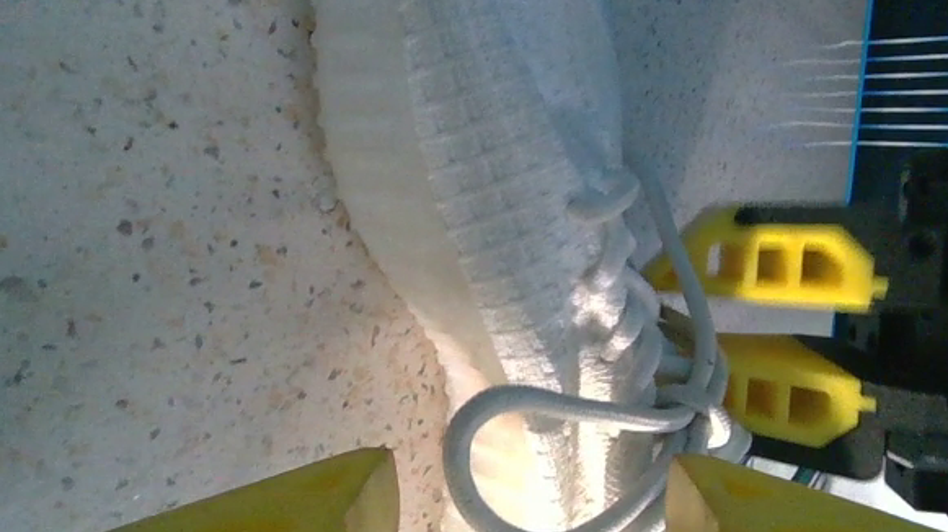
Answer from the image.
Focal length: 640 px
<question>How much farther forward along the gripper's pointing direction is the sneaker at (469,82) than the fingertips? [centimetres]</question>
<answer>approx. 5.3 centimetres</answer>
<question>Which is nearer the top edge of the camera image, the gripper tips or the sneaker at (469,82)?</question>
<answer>the sneaker at (469,82)</answer>
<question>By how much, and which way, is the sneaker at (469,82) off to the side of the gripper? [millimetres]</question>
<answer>left by 12 millimetres</answer>
